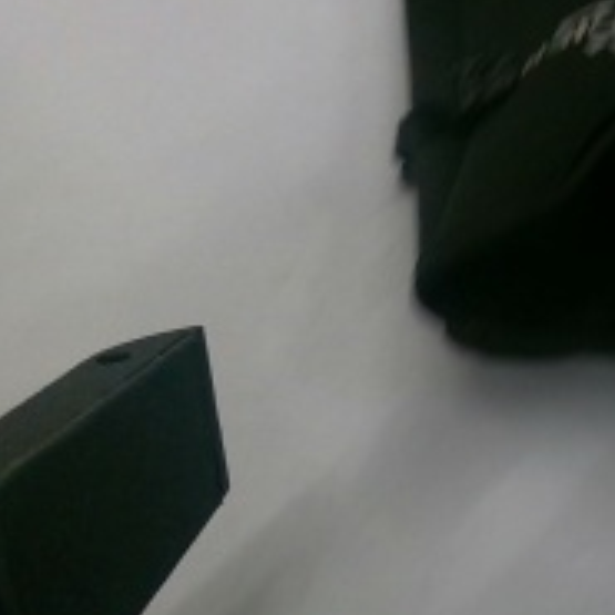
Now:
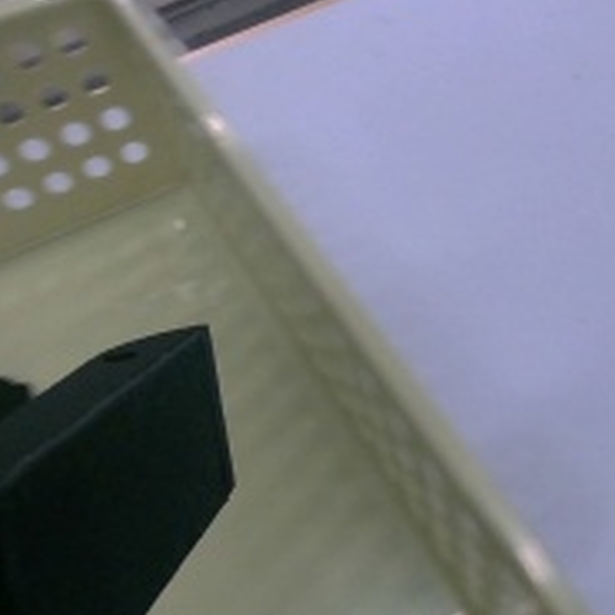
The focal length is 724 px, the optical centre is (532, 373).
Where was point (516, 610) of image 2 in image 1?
out of view
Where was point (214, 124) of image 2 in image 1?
out of view
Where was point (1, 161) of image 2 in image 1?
out of view
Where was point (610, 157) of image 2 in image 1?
out of view
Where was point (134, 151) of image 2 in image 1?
out of view
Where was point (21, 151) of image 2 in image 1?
out of view
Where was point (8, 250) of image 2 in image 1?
out of view
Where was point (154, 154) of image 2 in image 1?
out of view
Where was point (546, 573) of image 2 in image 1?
out of view
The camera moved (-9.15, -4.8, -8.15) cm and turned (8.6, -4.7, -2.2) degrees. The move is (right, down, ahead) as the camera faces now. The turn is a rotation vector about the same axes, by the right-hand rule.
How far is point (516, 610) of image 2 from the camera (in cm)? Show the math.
Match in image 1: out of view, so can't triangulate
Estimated depth ~ 16.6 cm
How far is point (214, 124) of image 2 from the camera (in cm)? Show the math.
Match in image 1: out of view, so can't triangulate
Estimated depth ~ 21.1 cm
